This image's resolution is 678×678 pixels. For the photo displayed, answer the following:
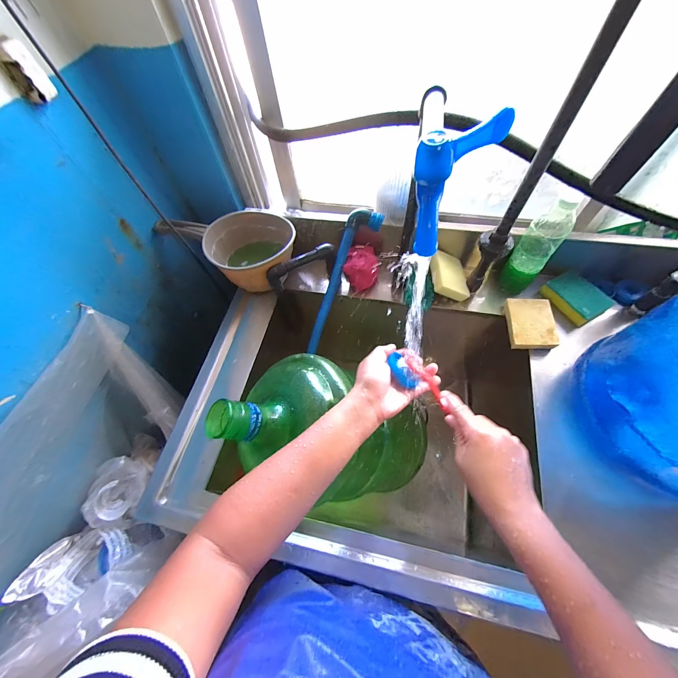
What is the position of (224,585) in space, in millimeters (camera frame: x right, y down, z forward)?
(-99, 213, 250)

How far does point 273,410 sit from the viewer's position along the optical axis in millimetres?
441

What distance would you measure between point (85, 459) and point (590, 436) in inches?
34.00

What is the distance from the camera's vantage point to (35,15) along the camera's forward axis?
30.8cm

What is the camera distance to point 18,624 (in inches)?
17.59

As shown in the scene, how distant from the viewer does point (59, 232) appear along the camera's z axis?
0.461 m

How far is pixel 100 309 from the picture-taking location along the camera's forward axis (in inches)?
21.44

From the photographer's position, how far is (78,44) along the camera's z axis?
0.420m

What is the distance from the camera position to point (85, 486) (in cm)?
54.6

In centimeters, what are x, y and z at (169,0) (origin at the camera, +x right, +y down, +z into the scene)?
(-24.0, -47.8, 40.8)

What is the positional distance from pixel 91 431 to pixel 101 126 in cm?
53.0

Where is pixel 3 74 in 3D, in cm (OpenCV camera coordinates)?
(-41.7, -32.9, 35.9)

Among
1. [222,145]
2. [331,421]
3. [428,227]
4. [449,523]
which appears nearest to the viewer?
[428,227]

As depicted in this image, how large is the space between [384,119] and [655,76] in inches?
17.25

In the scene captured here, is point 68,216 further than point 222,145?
No

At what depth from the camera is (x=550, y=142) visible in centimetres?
34.0

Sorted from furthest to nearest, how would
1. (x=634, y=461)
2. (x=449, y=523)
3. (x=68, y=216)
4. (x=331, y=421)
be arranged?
(x=449, y=523), (x=68, y=216), (x=634, y=461), (x=331, y=421)

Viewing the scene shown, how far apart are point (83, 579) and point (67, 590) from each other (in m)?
0.023

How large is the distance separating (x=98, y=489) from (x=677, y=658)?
0.897 meters

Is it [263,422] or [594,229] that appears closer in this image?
[263,422]

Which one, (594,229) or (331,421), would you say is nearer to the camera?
(331,421)

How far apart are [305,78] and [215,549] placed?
75.7 cm

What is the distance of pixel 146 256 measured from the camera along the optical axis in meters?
0.605
